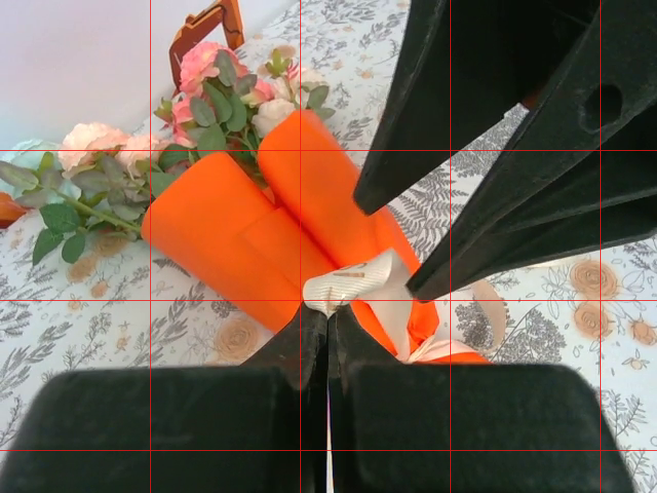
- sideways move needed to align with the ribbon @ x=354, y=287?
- 0.8 centimetres to the right.
